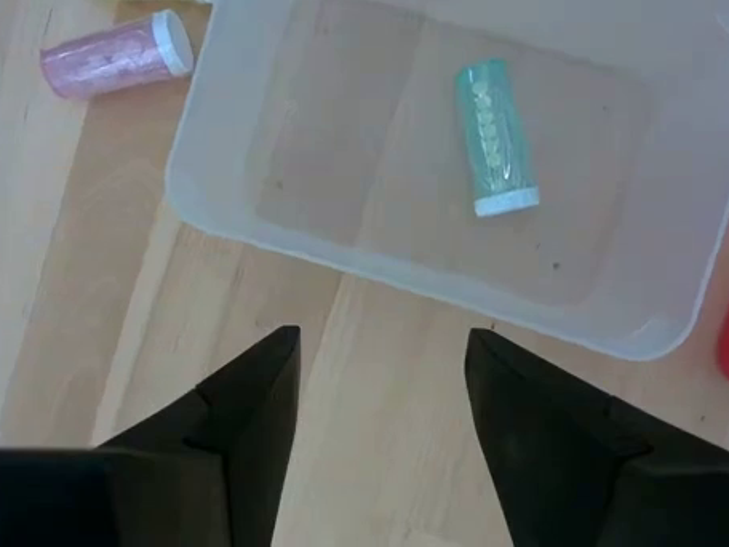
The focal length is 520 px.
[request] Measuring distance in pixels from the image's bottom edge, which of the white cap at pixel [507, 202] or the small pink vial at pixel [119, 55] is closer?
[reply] the white cap
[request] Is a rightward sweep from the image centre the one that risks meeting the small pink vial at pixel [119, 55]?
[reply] no
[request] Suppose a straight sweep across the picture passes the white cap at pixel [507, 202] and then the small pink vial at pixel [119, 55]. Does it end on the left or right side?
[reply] left
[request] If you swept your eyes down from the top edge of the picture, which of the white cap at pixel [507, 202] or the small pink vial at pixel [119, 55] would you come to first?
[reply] the small pink vial
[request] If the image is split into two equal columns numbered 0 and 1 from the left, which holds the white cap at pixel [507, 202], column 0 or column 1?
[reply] column 1
